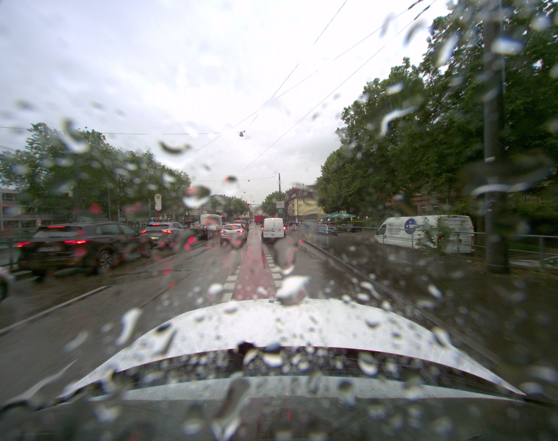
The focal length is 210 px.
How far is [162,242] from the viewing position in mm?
11798

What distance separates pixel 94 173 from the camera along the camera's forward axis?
39.1 m

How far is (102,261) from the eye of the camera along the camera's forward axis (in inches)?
259

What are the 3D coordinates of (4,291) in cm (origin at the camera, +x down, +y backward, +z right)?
(135, -398, -530)

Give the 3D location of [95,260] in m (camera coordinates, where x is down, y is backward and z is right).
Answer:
(1.23, -6.32, -5.66)

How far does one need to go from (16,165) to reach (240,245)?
47.1 metres

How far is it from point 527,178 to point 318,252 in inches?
637

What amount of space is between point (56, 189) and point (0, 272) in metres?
50.1

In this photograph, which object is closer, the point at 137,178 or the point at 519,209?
the point at 519,209

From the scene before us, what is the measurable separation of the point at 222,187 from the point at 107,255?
41660 millimetres

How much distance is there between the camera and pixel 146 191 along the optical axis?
47.9 meters

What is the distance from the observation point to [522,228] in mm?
16607

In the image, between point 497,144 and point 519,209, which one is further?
point 519,209

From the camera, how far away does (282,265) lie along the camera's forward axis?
543 inches

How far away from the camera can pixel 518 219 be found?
1698 cm

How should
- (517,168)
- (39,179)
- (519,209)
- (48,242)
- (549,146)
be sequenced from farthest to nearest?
1. (39,179)
2. (519,209)
3. (517,168)
4. (549,146)
5. (48,242)

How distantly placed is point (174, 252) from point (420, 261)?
38.3 feet

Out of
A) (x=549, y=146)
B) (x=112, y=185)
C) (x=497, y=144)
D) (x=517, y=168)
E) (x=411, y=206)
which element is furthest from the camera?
(x=112, y=185)

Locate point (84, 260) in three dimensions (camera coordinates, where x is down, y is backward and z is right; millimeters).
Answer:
(1179, -6055, -5763)

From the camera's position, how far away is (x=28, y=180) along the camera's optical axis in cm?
3409

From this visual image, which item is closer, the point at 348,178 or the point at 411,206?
the point at 348,178

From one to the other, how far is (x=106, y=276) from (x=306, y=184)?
4111cm

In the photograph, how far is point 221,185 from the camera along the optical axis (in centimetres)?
4683
